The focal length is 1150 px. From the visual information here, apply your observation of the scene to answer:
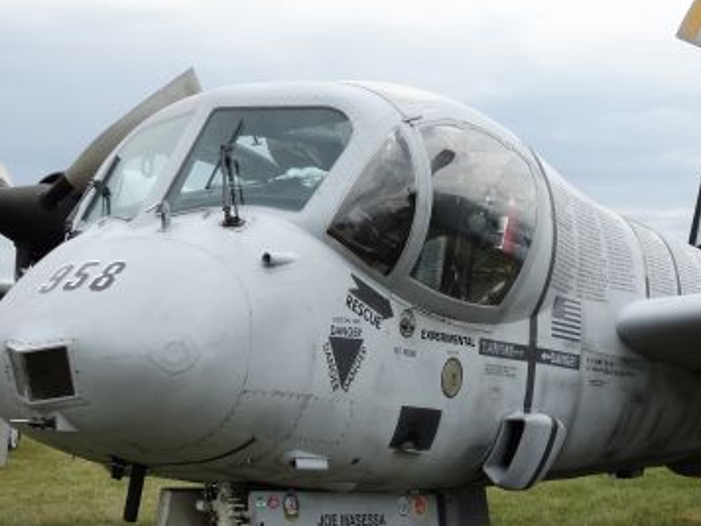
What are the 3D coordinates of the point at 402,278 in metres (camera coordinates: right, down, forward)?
(0.28, 0.08, 6.11)

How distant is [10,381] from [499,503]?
1161cm

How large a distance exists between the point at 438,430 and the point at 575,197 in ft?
8.55

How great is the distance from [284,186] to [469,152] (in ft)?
4.18

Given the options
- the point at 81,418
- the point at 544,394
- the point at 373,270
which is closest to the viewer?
the point at 81,418

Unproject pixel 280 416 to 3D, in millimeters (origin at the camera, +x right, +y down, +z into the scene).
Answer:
(-327, 723, 5415)

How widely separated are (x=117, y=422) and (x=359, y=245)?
1.60 m

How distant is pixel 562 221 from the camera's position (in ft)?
25.1

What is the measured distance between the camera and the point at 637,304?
8.26 meters

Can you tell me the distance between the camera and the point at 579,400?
25.0 ft

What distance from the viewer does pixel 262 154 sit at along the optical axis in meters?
6.20

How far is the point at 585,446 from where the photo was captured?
7886mm

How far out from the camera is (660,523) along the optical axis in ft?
47.2

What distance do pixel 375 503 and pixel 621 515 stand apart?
9598mm

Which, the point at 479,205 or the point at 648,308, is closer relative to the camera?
the point at 479,205

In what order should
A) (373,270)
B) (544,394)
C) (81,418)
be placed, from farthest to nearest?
(544,394)
(373,270)
(81,418)

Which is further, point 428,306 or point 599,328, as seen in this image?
point 599,328

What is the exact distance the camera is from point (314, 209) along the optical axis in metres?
5.87

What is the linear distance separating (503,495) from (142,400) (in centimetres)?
1266

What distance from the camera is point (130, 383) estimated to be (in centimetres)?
490

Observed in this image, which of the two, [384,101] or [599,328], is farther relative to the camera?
[599,328]

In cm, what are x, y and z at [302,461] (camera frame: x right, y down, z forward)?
(-24, 97, 561)

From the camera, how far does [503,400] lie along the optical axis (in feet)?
22.4
